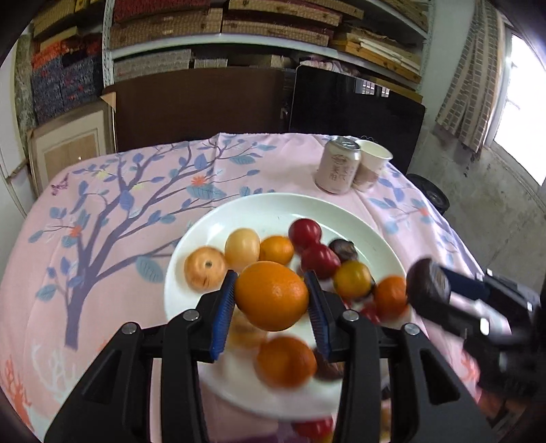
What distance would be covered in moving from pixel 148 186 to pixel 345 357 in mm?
356

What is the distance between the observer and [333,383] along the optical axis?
0.140m

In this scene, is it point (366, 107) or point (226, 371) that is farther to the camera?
point (366, 107)

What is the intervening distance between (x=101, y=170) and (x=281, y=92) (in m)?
0.886

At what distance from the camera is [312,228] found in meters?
0.230

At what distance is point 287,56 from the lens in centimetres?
86.9

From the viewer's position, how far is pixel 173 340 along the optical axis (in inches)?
2.41

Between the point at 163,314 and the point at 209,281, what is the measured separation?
2.52 inches

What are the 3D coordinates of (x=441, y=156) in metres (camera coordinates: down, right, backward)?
(-0.474, 1.205, -1.044)

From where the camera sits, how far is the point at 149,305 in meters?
0.179

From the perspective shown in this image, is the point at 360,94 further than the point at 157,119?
Yes

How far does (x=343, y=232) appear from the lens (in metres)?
0.267

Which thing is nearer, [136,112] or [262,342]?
[262,342]

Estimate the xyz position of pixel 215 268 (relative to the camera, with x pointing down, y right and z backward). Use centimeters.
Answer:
(4.1, -5.0, -18.8)

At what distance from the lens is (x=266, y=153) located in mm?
418

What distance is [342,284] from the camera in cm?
17.9

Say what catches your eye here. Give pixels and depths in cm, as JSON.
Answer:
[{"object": "white plate", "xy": [273, 207], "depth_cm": 27.4}]

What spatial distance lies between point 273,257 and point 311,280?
9.8cm
